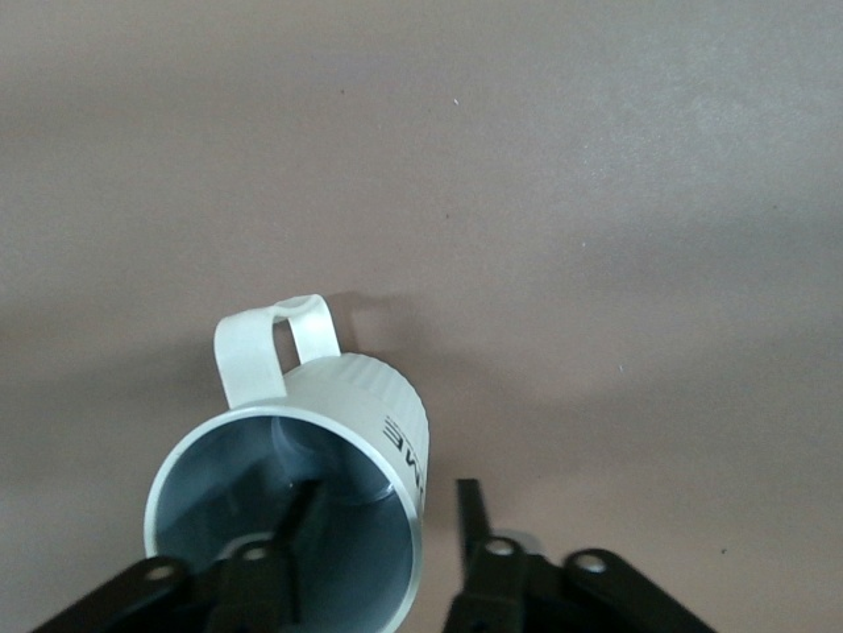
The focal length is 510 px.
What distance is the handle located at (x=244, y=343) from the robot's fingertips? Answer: My estimate: 70 mm.
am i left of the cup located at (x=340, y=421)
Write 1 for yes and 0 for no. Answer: 0
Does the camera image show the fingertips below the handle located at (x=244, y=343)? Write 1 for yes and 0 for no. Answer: 1.
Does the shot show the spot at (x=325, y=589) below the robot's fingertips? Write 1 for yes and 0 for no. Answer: 1.
